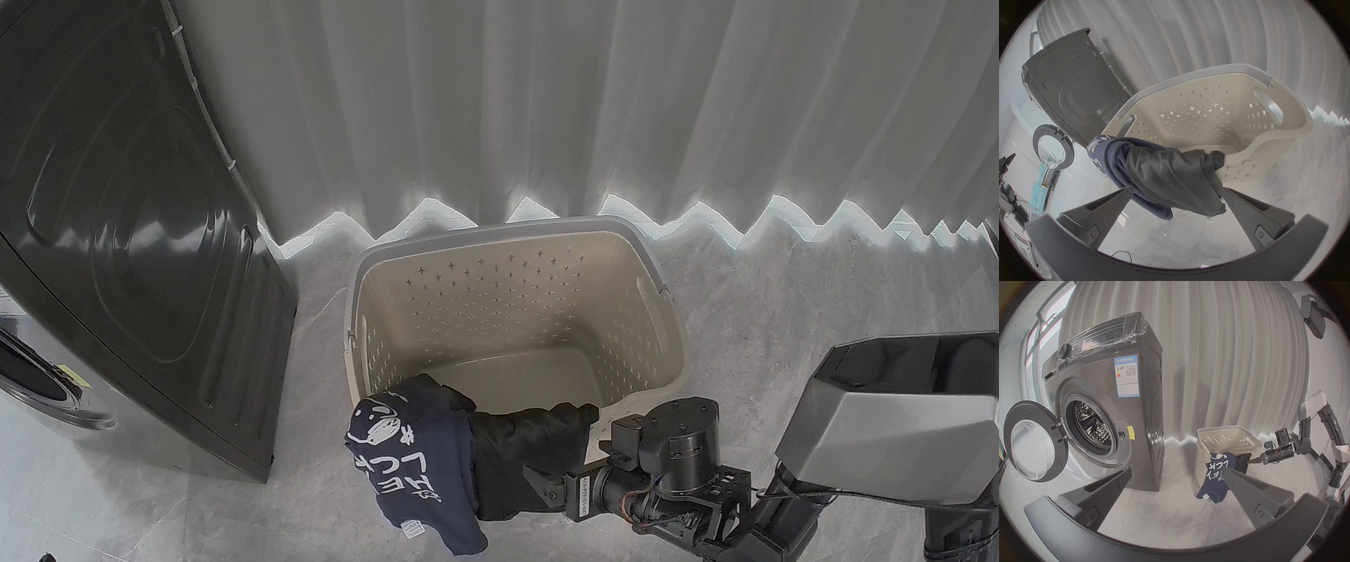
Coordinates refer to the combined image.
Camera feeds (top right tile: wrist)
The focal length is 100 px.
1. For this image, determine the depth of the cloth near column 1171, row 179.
116 mm
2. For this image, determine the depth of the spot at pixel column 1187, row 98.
296 mm
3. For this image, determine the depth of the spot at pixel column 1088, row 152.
163 mm
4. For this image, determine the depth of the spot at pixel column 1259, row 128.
176 mm
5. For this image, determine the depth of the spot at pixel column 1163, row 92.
293 mm
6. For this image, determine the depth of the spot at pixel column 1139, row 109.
322 mm
